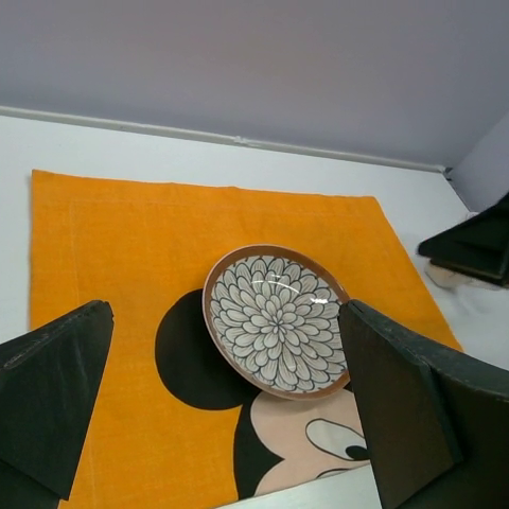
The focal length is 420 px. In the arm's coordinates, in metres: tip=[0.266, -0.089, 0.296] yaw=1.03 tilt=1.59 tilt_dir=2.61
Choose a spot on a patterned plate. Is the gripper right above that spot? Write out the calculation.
Patterned plate: at (273, 301)
Spot straight below the gripper: (126, 483)
Error right in the picture ~ 0.144 m
Error up in the picture ~ 0.218 m
Picture right, in the arm's axes = (cos(yaw), sin(yaw)) = (cos(1.03), sin(1.03)) = (0.515, 0.857)
Picture up, in the arm's axes = (-sin(yaw), cos(yaw)) = (-0.857, 0.515)
Move = error right * picture right + error up * picture up = 0.144 * (0.515, 0.857) + 0.218 * (-0.857, 0.515) = (-0.113, 0.236) m
Target = tip + move = (0.266, -0.089) + (-0.113, 0.236) = (0.153, 0.147) m
Length of the move = sqrt((-0.113)**2 + 0.236**2) = 0.262 m
Lined up (within 0.02 m)? 0.262 >= 0.02, so no
